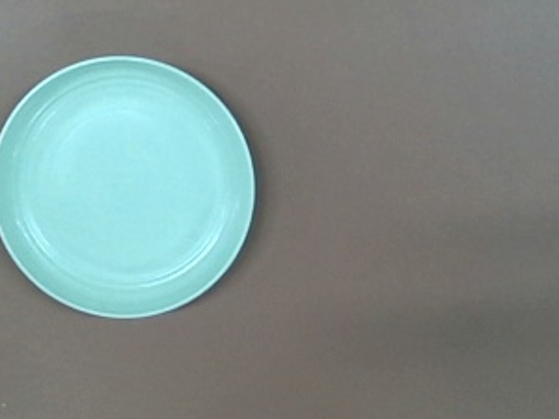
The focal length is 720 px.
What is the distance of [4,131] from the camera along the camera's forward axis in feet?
1.686

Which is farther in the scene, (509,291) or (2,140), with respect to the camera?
(509,291)

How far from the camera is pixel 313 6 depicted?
1.788ft

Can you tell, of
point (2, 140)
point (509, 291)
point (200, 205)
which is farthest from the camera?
point (509, 291)

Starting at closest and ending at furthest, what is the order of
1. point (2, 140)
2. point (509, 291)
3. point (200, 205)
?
point (2, 140)
point (200, 205)
point (509, 291)

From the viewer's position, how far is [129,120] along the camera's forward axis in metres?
0.541

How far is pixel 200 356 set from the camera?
58.6 centimetres

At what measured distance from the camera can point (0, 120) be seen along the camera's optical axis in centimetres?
53.9

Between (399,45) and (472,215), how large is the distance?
145 mm

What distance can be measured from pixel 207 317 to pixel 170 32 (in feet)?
0.743

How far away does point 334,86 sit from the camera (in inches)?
21.93

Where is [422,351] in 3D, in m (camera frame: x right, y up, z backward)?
(0.114, -0.115, -0.601)

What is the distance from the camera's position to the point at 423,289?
591 mm

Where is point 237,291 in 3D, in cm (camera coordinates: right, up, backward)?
(-3.5, -6.5, -57.9)

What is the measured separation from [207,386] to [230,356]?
32 mm

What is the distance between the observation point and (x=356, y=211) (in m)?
0.575

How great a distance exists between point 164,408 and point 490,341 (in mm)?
271

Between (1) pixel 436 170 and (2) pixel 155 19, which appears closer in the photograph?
(2) pixel 155 19

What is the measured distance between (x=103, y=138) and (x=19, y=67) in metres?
0.084

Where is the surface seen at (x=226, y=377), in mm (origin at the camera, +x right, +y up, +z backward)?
(-45, -137, -591)

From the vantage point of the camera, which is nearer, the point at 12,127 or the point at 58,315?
the point at 12,127

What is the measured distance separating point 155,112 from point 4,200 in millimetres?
133

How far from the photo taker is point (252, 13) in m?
0.542
